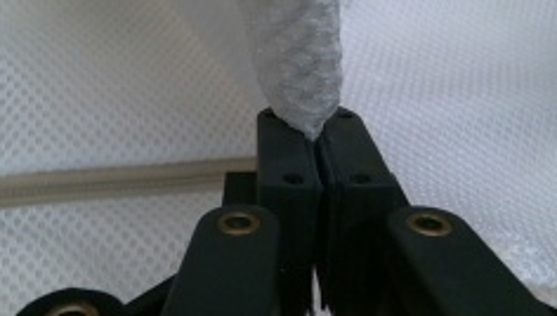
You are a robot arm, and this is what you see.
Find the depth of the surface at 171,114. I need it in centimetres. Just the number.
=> 19.6
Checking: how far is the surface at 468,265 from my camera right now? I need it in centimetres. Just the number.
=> 6.6
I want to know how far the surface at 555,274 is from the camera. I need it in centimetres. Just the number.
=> 19.4
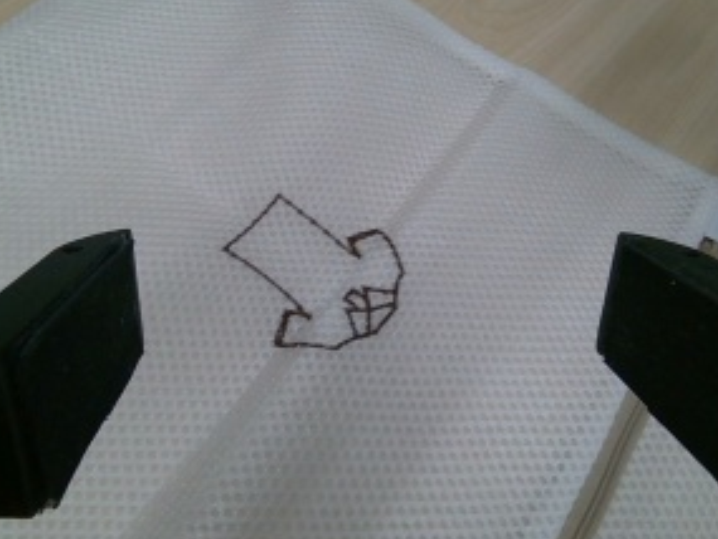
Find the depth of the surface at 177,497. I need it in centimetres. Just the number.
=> 17.4
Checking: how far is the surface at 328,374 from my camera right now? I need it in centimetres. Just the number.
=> 19.7
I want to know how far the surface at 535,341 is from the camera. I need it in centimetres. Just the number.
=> 21.4
